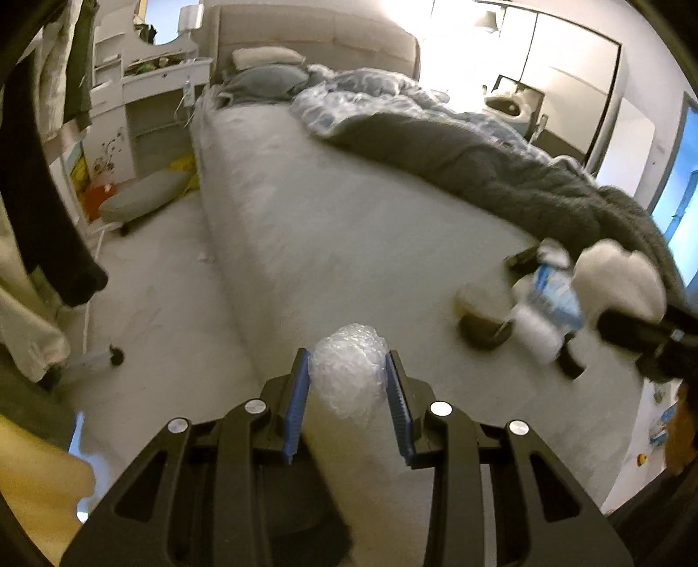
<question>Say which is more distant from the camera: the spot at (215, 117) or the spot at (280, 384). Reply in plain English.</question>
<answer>The spot at (215, 117) is the farther one.</answer>
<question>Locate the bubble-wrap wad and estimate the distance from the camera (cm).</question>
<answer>(348, 375), 10.6 cm</answer>
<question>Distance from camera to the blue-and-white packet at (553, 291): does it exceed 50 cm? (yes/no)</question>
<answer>No.</answer>
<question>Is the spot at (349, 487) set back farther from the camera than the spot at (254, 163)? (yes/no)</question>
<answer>No.</answer>
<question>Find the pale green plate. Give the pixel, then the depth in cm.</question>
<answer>This image doesn't seem to have a pale green plate in it.</answer>
